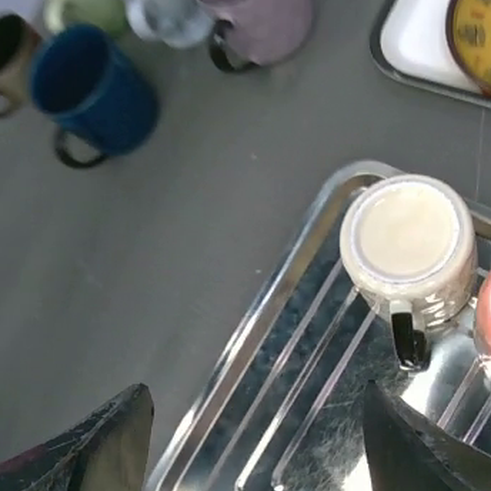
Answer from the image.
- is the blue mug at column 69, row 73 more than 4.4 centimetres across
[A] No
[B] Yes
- [B] Yes
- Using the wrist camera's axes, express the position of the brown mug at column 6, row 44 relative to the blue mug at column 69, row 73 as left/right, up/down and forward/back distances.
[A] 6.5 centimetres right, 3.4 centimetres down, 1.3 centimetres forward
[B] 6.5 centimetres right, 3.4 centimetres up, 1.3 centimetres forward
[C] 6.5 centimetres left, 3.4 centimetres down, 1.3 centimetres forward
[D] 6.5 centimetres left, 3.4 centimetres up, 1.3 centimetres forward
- [D] 6.5 centimetres left, 3.4 centimetres up, 1.3 centimetres forward
